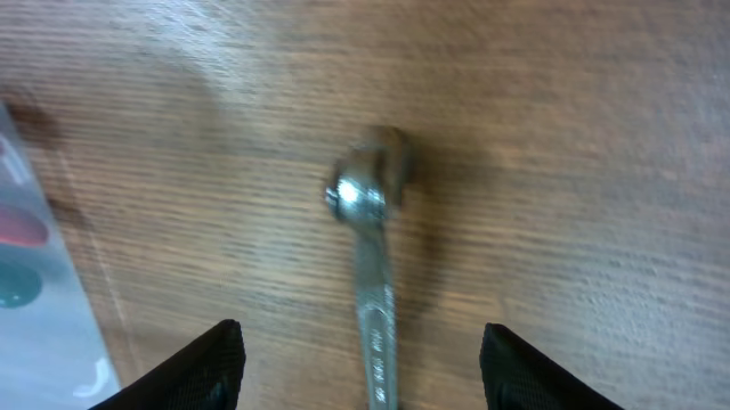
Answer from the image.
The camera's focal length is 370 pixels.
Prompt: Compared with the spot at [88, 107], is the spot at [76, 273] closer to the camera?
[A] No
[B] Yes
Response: [A] No

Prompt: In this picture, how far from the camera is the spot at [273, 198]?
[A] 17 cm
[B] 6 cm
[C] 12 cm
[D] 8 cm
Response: [C] 12 cm

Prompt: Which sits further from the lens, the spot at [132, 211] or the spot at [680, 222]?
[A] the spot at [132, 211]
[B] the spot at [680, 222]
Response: [A] the spot at [132, 211]

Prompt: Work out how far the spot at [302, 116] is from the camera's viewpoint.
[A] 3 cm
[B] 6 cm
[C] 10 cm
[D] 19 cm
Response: [C] 10 cm

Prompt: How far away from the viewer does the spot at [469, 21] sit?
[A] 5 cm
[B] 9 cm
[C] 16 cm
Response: [B] 9 cm

